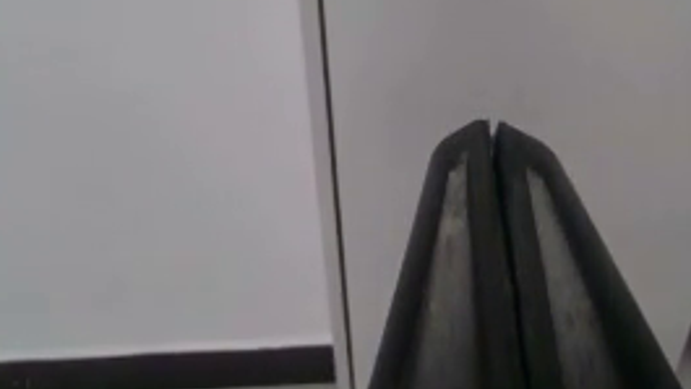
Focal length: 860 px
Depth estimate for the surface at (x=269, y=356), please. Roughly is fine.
about 96 centimeters
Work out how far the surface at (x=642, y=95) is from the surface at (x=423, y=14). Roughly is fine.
about 12 centimeters
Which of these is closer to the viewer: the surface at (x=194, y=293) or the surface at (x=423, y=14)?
the surface at (x=423, y=14)
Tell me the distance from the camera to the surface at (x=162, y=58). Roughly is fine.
about 71 centimeters
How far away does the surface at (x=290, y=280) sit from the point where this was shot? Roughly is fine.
about 90 centimeters
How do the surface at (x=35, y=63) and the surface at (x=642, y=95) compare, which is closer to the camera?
the surface at (x=642, y=95)
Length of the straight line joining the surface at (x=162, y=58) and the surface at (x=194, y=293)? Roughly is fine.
about 29 centimeters
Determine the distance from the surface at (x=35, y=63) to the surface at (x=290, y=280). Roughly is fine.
about 33 centimeters
